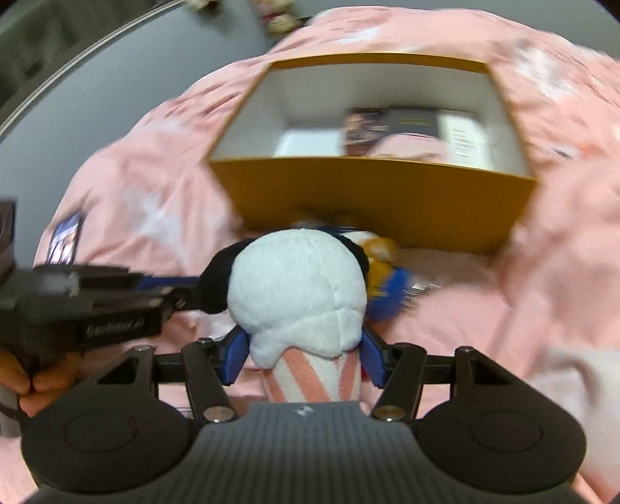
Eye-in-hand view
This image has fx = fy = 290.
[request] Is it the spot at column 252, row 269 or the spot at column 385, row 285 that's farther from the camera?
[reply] spot at column 385, row 285
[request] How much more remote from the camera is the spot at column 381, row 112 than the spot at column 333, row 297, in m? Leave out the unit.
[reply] 0.245
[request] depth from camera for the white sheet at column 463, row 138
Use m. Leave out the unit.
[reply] 0.301
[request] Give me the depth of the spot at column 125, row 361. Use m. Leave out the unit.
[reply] 0.073
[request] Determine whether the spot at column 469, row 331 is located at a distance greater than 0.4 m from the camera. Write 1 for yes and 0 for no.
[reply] 0
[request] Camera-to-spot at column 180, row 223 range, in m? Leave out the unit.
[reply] 0.323
